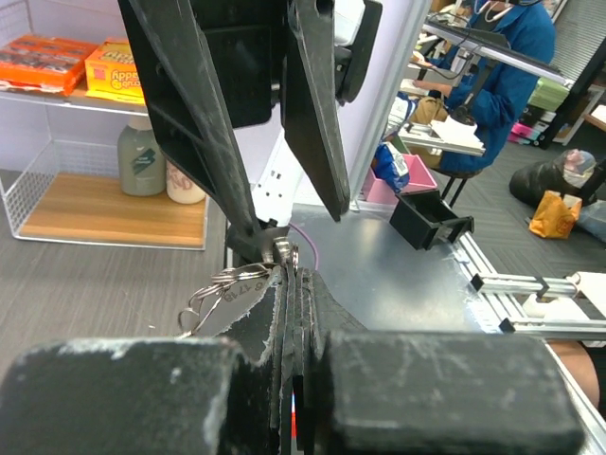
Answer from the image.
**Question:** Looking at this photo, what's the depth of the surface at (579, 222)?
**Answer:** It's about 114.1 in away.

**Question:** I want to know how far the surface at (389, 266) is from the camera.
**Answer:** Depth: 30.1 in.

**Question:** Say which is more distant from the camera: the surface at (313, 104) or the surface at (47, 17).
**Answer:** Looks like the surface at (47, 17).

**Question:** Please give distance of the surface at (140, 186) from the surface at (329, 91).
**Answer:** Close to 25.3 in.

**Question:** What is the distance between the camera and the surface at (263, 204)?
**Answer:** 20.8 in or so.

